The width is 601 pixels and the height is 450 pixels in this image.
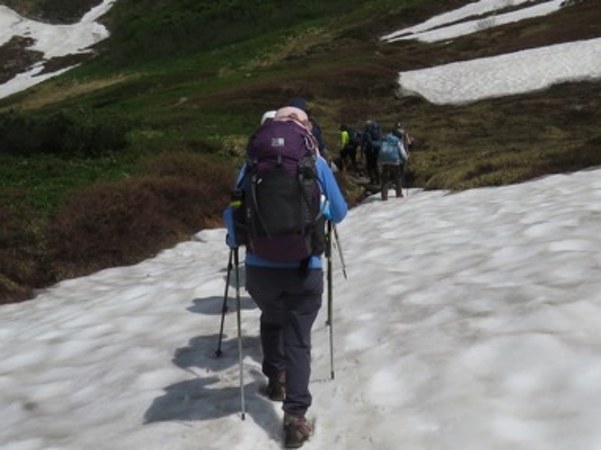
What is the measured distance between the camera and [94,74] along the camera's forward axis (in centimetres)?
6870

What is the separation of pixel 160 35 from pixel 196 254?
66.0 meters

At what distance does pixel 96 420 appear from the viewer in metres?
6.25

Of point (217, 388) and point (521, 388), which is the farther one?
point (217, 388)

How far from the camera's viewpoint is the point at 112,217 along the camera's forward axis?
52.0ft

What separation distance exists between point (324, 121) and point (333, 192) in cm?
2633

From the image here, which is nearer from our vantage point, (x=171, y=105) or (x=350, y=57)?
(x=171, y=105)

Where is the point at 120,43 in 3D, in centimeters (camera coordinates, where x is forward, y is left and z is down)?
(7824, 1953, -1967)

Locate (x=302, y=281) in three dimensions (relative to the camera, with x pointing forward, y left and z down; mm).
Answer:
(5570, -19, 463)

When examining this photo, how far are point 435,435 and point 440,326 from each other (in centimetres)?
199

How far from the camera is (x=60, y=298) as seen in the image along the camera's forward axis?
1226cm

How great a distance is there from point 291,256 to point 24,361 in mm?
4762

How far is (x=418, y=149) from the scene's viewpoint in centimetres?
2592

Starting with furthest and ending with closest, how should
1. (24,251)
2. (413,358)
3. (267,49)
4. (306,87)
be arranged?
(267,49) → (306,87) → (24,251) → (413,358)

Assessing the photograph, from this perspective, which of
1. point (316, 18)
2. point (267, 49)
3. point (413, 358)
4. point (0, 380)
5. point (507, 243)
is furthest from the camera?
point (316, 18)

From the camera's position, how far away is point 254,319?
29.3 ft

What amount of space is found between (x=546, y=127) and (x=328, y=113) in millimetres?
10528

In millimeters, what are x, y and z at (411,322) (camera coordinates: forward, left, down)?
(7263, -1200, 1046)

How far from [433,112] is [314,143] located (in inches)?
1112

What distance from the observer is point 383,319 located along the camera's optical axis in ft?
25.2

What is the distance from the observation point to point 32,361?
8.47m

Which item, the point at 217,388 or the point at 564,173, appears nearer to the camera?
the point at 217,388

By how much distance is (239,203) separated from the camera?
18.5ft
